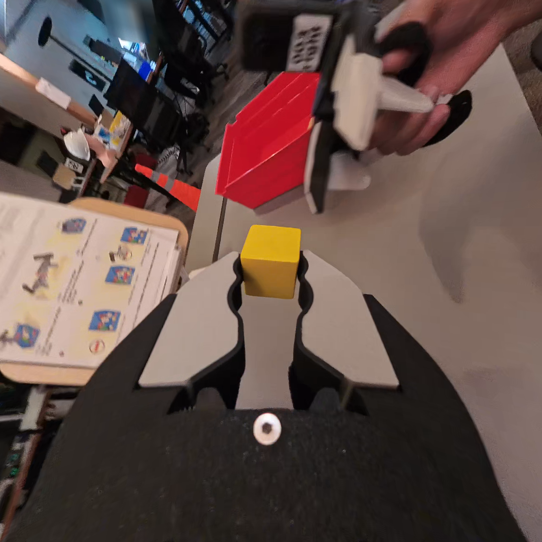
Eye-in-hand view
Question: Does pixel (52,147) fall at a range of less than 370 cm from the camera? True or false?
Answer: False.

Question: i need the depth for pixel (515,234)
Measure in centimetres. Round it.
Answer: Approximately 23 cm.

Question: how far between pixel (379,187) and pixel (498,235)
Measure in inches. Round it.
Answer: Around 6 in.

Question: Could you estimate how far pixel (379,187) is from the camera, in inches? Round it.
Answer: 14 in or so.

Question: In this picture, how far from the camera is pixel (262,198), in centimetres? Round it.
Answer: About 51 cm from the camera.

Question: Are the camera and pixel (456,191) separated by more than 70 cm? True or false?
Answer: False.

